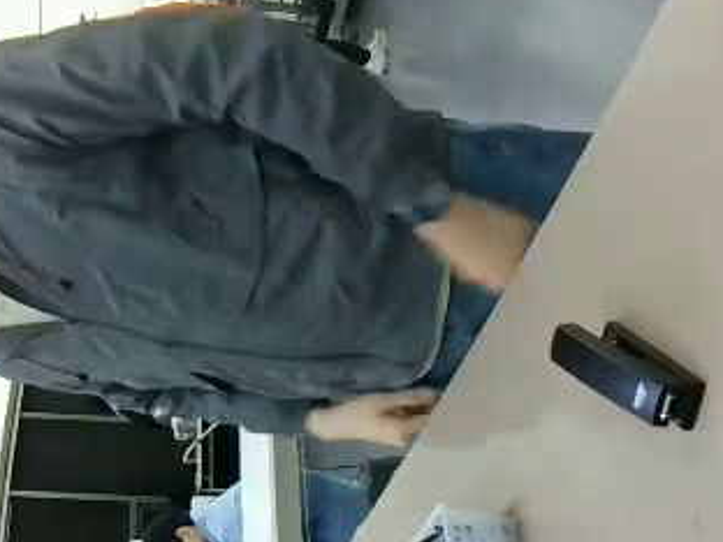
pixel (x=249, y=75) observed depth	798 mm
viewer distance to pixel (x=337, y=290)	927 mm
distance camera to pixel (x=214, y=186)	882 mm
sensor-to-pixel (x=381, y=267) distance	935 mm
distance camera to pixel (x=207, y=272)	890 mm
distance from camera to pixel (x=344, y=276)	923 mm
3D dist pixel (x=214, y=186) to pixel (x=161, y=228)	71 mm
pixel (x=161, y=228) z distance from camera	867 mm
